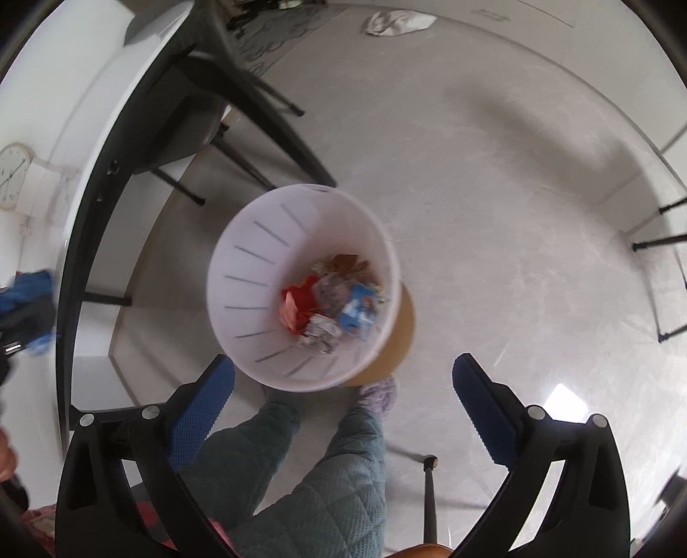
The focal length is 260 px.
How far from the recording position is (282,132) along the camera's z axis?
553mm

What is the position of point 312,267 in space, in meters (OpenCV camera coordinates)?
(-0.061, -0.030, 0.520)

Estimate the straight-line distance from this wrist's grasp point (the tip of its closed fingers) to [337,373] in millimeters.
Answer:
188

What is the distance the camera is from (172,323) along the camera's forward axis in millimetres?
1023

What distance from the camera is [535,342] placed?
2.154 feet

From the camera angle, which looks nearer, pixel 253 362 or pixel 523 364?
pixel 253 362

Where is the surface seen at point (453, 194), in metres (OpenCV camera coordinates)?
(0.359, -0.289, 0.780)

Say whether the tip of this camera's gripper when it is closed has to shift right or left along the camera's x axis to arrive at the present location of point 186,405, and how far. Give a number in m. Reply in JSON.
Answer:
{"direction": "left", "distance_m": 0.054}

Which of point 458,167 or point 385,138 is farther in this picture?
point 385,138

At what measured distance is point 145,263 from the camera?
1.129m

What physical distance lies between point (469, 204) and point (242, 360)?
2.582 feet

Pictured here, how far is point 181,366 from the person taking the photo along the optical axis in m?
0.986

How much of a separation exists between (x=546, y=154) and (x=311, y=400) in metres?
1.253

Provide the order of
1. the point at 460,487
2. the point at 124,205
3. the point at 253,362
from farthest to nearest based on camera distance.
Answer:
1. the point at 124,205
2. the point at 460,487
3. the point at 253,362

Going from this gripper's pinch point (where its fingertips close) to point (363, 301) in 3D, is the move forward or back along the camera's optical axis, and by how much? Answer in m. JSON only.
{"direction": "forward", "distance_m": 0.275}

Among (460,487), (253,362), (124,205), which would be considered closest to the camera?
(253,362)

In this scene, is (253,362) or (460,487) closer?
(253,362)

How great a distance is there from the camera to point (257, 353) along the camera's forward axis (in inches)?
13.76

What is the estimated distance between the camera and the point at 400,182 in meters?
0.830

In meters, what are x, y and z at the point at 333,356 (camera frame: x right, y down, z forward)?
(-0.016, 0.112, 0.389)

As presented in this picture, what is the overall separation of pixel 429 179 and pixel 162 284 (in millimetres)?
1245

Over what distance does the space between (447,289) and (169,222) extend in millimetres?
1288

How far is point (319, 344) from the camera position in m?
0.410

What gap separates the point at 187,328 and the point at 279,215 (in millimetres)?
902

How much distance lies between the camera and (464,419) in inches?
27.09

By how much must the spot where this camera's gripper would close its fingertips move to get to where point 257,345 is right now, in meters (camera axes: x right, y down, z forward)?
(-0.127, 0.056, 0.236)

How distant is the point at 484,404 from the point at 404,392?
0.744 m
